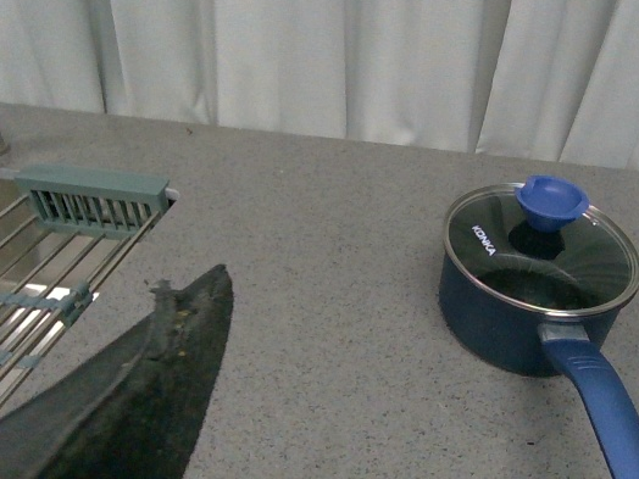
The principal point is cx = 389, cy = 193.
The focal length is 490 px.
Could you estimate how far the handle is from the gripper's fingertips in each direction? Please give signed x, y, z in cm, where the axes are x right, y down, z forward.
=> (11.6, 11.4, 15.6)
